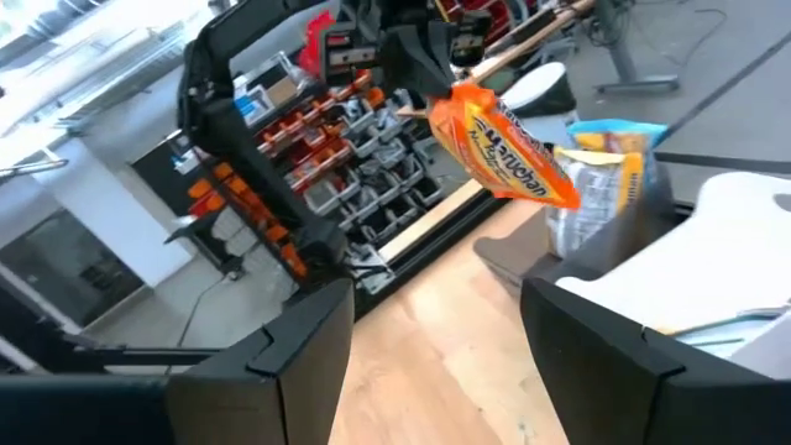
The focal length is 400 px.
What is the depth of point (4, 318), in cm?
51.0
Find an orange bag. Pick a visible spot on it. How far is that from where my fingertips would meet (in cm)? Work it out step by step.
Where the fingertips would meet: at (436, 293), depth ≈ 10.9 cm
Orange bag: at (478, 131), depth ≈ 32.8 cm
Forward = object depth - fingertip depth = 32.8 - 10.9 = 21.9 cm
Right of the fingertips ≈ 5.6 cm
Down from the fingertips ≈ -9.5 cm
Distance = sqrt(forward^2 + right^2 + down^2) = sqrt(21.9^2 + 5.6^2 + (-9.5)^2) = 24.5 cm
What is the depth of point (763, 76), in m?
2.043
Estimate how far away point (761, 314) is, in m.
0.309
